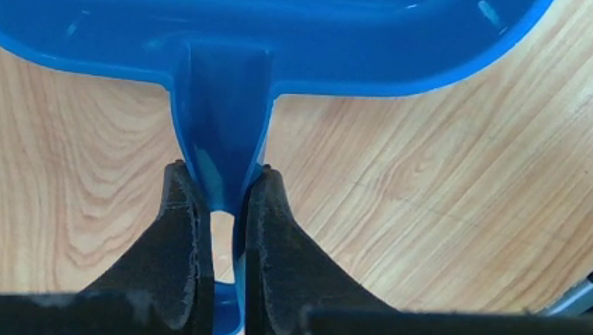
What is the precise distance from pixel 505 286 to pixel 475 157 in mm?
69

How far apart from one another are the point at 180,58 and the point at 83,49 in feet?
0.064

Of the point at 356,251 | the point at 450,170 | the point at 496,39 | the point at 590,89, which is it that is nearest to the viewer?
the point at 496,39

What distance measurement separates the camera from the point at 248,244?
96mm

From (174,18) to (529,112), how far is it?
0.330 feet

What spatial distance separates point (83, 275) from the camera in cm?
23.1

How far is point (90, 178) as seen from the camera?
7.54 inches

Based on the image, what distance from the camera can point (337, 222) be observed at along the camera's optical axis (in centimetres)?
20.5

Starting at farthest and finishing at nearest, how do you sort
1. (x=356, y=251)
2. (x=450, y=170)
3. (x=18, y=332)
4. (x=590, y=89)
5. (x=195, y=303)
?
(x=356, y=251)
(x=450, y=170)
(x=590, y=89)
(x=195, y=303)
(x=18, y=332)

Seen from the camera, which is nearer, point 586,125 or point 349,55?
point 349,55

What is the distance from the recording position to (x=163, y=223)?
0.104 m

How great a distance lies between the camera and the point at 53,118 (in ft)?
0.565

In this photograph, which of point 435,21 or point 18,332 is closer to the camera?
point 18,332

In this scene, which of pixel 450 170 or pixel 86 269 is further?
pixel 86 269

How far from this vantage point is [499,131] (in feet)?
0.576

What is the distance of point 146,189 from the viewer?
195 millimetres

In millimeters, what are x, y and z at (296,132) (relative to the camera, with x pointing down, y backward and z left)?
(-10, -176, 0)

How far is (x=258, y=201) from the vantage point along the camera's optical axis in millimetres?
117

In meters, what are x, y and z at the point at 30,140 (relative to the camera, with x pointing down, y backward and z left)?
(-0.008, -0.179, 0.082)

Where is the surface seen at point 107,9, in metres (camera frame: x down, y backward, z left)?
(-0.034, -0.125, 0.041)

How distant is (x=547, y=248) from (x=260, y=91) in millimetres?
136

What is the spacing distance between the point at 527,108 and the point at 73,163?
134 mm
